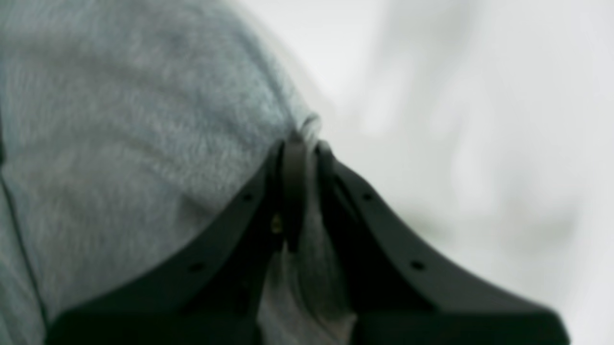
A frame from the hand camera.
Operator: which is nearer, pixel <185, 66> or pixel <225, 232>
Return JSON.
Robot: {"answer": "pixel <225, 232>"}
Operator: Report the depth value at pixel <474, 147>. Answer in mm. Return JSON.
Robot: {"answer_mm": 127}
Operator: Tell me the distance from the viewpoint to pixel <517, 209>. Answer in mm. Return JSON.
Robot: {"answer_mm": 125}
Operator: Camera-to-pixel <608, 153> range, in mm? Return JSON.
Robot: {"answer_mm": 120}
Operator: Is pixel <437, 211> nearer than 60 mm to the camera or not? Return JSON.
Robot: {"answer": false}
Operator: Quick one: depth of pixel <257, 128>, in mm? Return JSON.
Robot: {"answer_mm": 118}
